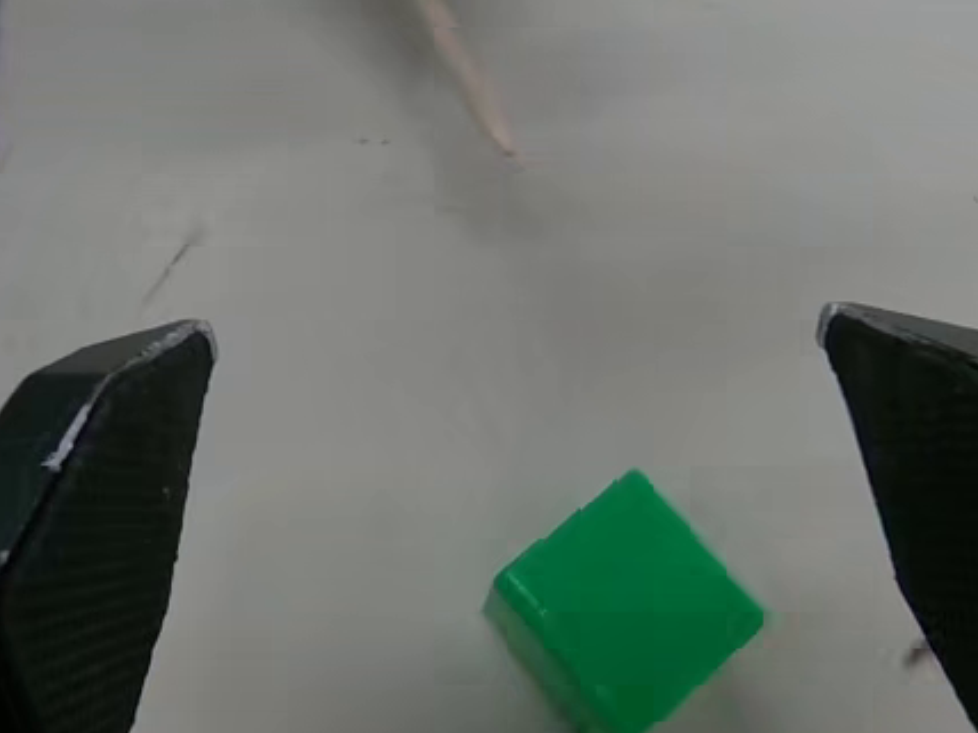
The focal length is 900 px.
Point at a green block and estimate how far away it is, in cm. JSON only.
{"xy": [620, 608], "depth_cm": 12.0}
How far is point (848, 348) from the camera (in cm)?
10.1
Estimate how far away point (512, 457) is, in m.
0.16
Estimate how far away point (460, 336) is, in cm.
17.1
